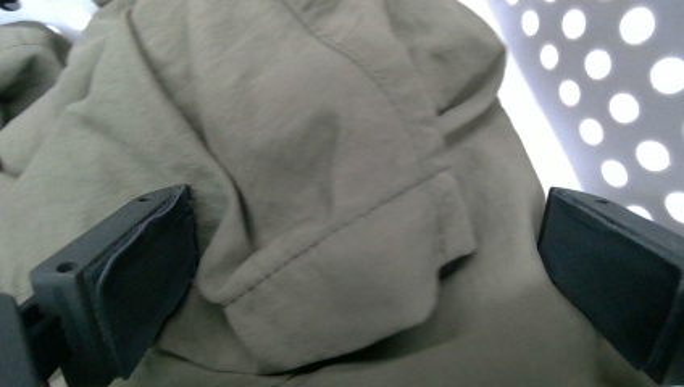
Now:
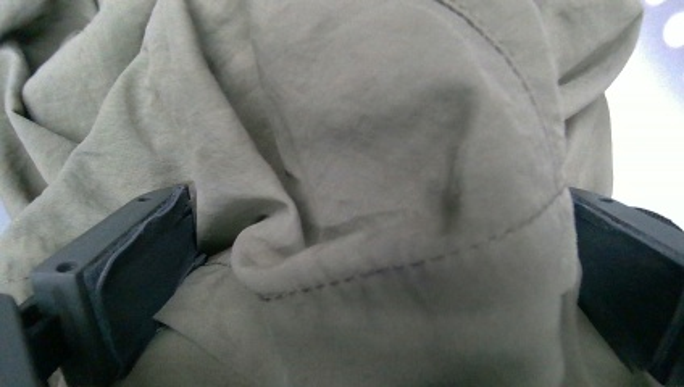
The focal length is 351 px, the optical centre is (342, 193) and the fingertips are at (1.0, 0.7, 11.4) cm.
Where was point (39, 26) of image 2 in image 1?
[16, 91]
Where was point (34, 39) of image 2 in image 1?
[14, 100]
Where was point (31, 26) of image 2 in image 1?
[9, 91]
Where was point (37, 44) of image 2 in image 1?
[15, 103]
